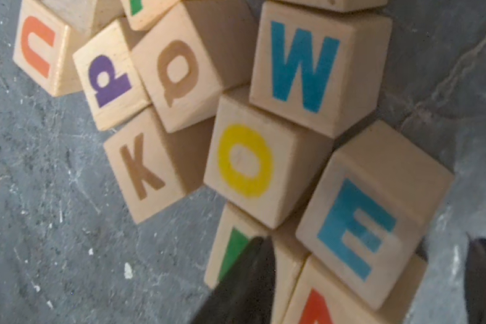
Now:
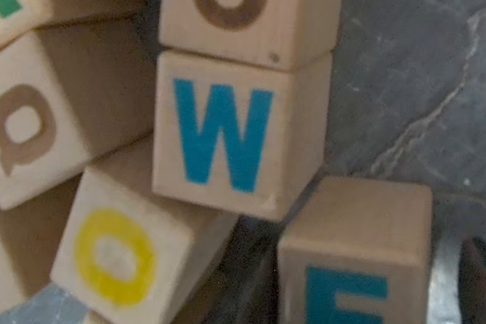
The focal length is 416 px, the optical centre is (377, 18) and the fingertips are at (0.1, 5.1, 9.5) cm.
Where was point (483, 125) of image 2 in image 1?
out of view
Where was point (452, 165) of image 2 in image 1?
out of view
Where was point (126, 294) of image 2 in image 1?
[254, 187]
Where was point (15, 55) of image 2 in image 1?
[170, 21]
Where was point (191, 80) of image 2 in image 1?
[283, 23]
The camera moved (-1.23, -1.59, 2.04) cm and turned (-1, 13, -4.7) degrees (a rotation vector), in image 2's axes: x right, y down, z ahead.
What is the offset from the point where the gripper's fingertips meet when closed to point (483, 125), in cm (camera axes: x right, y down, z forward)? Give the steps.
Match in image 1: out of view, so can't triangulate
Depth ≈ 10.1 cm
Right of the camera ≈ 2.6 cm
Down from the camera ≈ 2.4 cm
From the fingertips = (right, down, depth) − fingertips = (2.6, 2.4, 10.1) − (0.1, 5.1, 9.5) = (2.5, -2.7, 0.6) cm
If I closed now, would that point be between the fingertips? no
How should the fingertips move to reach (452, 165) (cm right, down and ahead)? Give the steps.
Match in image 1: out of view, so can't triangulate
Depth ≈ 10.3 cm
Right of the camera ≈ 1.9 cm
Down from the camera ≈ 3.4 cm
From the fingertips = (right, down, depth) − fingertips = (1.9, 3.4, 10.3) − (0.1, 5.1, 9.5) = (1.8, -1.7, 0.8) cm
If I closed now, would that point be between the fingertips? maybe
